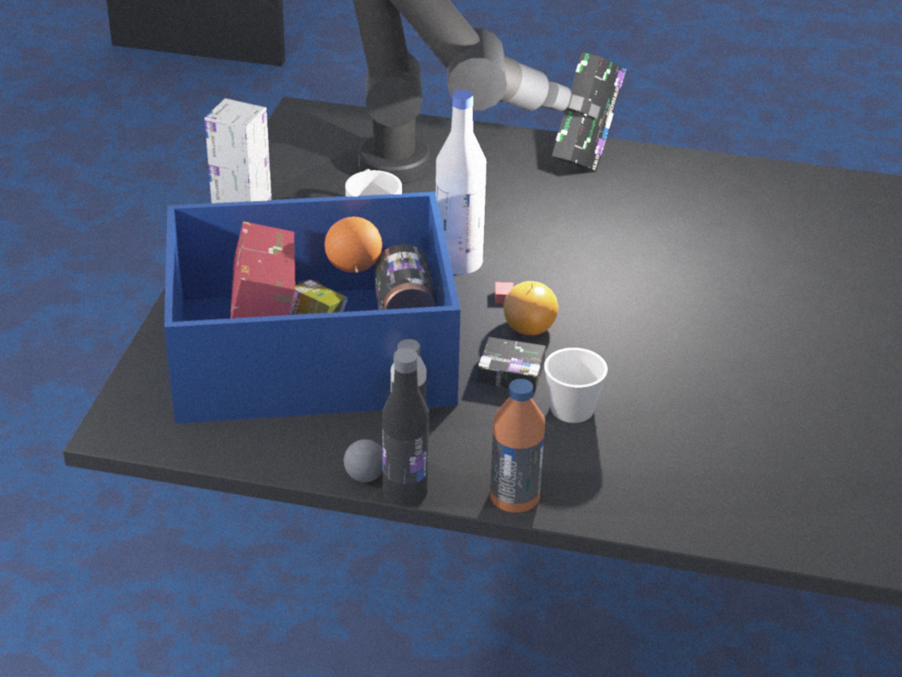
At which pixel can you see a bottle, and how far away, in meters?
(461, 189), 2.499 meters

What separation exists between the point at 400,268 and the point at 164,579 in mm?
973

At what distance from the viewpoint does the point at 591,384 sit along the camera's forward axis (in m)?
2.26

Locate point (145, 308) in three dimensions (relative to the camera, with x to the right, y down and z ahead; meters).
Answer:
(-0.686, -0.068, 3.674)

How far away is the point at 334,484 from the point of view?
2.20 m

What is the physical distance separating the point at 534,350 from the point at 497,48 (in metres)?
0.52

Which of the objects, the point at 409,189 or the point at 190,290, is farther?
the point at 409,189

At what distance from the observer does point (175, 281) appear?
2.34 meters

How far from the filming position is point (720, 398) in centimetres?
236.3

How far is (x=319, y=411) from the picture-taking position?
7.595 ft

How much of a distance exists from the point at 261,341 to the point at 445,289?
27.6 centimetres

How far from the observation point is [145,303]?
145.18 inches

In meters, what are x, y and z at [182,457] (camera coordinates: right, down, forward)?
(-0.368, 0.163, 2.240)

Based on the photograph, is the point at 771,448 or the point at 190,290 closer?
the point at 771,448

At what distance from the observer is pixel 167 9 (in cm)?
454.8

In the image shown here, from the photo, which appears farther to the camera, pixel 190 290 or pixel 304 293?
pixel 190 290

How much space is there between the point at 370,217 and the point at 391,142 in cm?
34.1

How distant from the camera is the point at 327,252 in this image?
2387 millimetres
